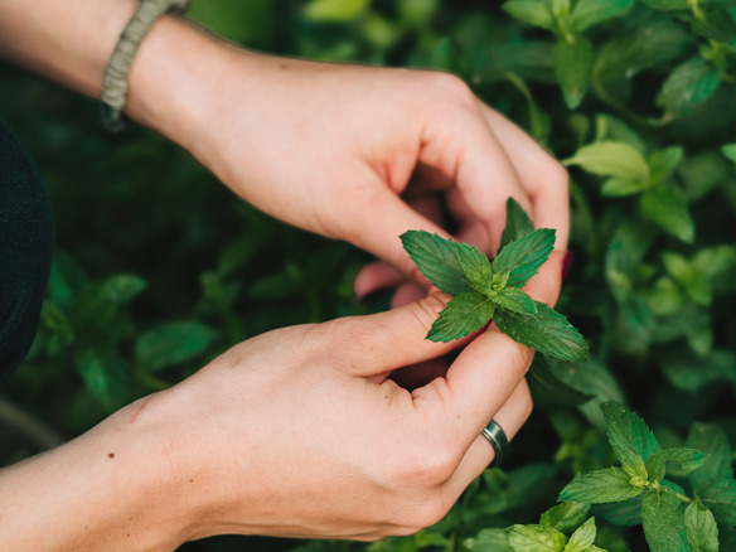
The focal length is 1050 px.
* **depth at the mint sprig at pixel (x=495, y=286):** 41 cm
* **depth at the spot at pixel (x=534, y=52):** 53 cm
* **depth at the spot at pixel (x=107, y=39):** 49 cm
